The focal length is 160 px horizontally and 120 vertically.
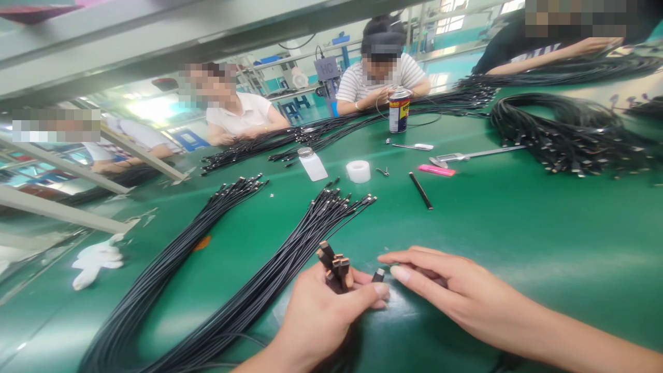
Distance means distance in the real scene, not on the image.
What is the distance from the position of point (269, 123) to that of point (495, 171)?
1.160 meters

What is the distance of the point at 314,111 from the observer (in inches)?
201.38

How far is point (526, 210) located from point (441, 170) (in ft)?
0.622

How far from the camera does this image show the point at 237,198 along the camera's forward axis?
0.509 meters

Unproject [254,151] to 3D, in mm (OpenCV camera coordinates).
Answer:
(-388, -236, 803)

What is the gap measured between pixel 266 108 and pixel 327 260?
3.926 ft

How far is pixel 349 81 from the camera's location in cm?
93.7

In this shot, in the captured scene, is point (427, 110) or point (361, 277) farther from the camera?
point (427, 110)

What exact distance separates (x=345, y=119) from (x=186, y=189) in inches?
34.03

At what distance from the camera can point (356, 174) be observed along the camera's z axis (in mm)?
440

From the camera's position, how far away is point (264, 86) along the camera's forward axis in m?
2.952

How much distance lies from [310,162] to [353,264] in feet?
1.121

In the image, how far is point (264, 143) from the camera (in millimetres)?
868

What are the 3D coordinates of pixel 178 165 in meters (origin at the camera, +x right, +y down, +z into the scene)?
(-0.896, -0.170, 0.946)

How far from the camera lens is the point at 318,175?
0.499 meters

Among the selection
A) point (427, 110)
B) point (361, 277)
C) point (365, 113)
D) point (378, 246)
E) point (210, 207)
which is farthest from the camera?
point (365, 113)

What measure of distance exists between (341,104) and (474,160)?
2.721ft

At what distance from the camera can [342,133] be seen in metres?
0.759

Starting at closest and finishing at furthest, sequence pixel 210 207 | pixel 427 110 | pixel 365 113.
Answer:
pixel 210 207 < pixel 427 110 < pixel 365 113

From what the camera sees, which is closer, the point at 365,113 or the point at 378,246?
the point at 378,246

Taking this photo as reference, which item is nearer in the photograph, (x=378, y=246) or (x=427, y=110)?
(x=378, y=246)

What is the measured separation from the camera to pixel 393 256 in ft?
0.667

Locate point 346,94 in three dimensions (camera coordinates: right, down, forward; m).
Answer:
(0.073, -0.752, 0.996)
